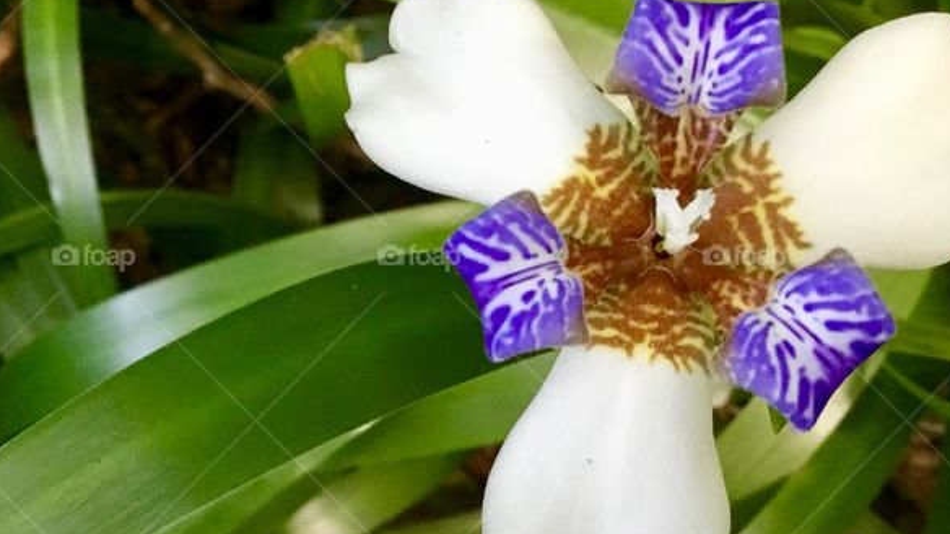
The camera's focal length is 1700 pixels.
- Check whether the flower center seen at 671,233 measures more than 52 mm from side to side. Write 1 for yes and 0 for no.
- 0
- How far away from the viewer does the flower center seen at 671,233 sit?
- around 215 mm
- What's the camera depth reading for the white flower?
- around 222 mm
